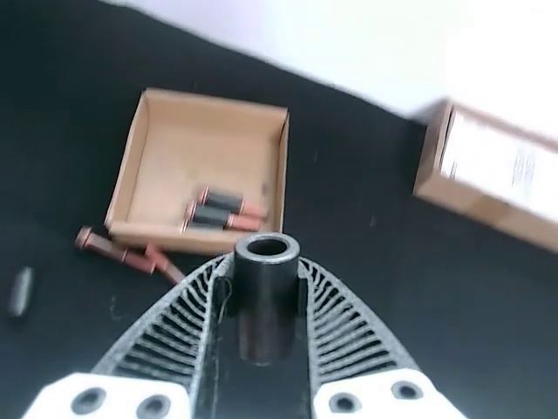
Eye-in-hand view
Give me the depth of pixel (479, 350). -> 394 mm
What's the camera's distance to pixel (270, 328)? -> 123 mm
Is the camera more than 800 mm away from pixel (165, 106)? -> no
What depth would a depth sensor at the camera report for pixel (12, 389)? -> 318 mm
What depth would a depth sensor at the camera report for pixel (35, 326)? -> 342 mm
